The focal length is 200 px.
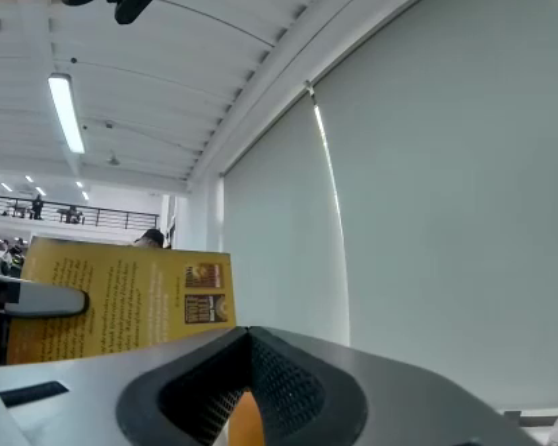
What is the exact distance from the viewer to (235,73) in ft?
5.161

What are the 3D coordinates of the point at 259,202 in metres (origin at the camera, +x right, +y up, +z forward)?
(-0.183, 0.193, 1.915)

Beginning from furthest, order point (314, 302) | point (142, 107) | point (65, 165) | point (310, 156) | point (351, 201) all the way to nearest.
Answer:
point (65, 165)
point (142, 107)
point (310, 156)
point (314, 302)
point (351, 201)

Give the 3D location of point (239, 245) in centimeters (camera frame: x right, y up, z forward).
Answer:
(-42.3, -24.6, 213.9)

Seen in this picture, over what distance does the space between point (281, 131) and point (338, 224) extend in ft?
3.393

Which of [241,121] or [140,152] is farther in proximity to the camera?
[140,152]

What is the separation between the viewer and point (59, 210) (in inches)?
182.01

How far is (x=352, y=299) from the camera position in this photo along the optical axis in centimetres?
105.9

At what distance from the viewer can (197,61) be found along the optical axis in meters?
1.365

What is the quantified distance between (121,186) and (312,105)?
10.323ft

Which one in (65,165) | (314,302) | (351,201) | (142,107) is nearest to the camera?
(351,201)

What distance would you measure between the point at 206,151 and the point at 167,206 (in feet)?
16.536

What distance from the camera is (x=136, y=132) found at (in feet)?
6.647

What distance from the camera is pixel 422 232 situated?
830 millimetres

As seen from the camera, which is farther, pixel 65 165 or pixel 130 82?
pixel 65 165

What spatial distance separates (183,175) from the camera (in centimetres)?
325.0

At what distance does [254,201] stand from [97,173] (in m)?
2.776

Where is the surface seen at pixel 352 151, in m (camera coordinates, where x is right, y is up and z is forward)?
(0.436, 0.415, 1.154)

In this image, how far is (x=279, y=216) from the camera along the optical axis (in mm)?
1652

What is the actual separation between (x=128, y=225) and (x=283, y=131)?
22.457 ft

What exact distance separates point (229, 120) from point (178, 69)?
28.72 inches

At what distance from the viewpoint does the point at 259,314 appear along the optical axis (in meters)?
1.726

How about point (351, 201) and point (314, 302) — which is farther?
point (314, 302)
